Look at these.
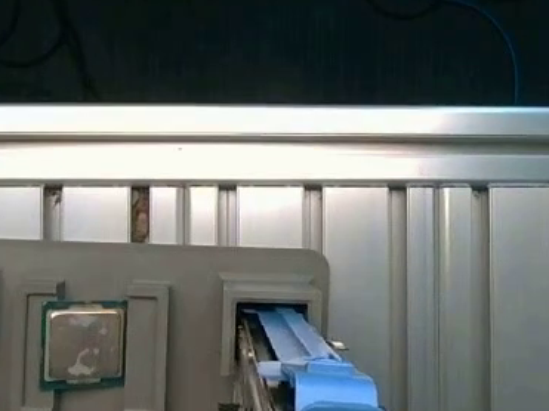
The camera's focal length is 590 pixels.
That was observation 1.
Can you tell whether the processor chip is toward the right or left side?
Left
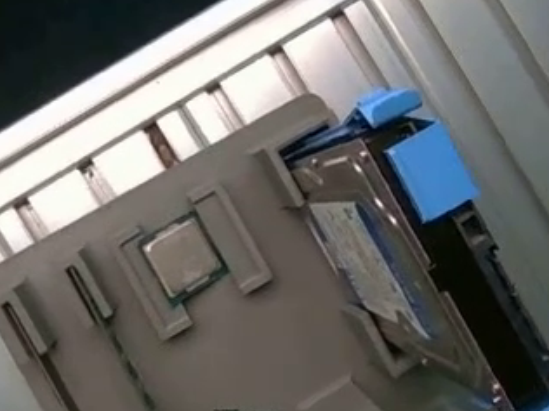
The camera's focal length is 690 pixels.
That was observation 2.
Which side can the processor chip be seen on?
Left
